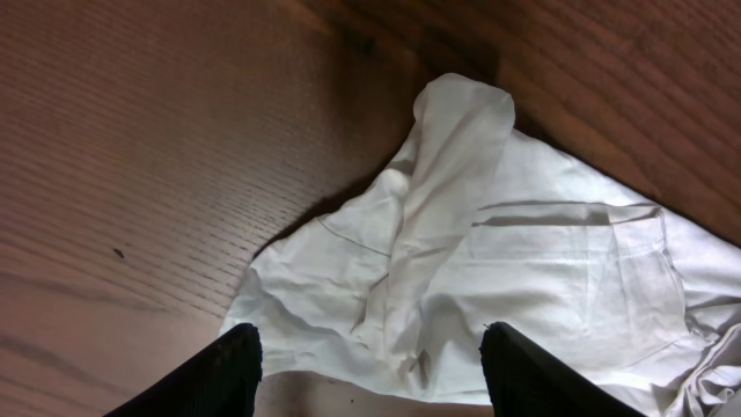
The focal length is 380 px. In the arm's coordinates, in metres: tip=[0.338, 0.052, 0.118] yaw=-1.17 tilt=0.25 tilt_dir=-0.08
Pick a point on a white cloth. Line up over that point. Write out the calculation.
White cloth: at (490, 235)
Where the gripper would land: (347, 224)
Offset right in the picture ~ 0.080 m
Offset up in the picture ~ -0.008 m
Picture right, in the arm's axes = (cos(yaw), sin(yaw)) = (cos(-1.17), sin(-1.17)) = (0.390, -0.921)
Picture up, in the arm's axes = (-sin(yaw), cos(yaw)) = (0.921, 0.390)
Move = offset right * picture right + offset up * picture up = 0.080 * (0.390, -0.921) + (-0.008) * (0.921, 0.390) = (0.024, -0.077) m
Goal = tip + move = (0.338, 0.052) + (0.024, -0.077) = (0.362, -0.025) m
Length of the move = sqrt(0.024**2 + (-0.077)**2) = 0.081 m
Already lined up (within 0.02 m)? 0.081 >= 0.02, so no
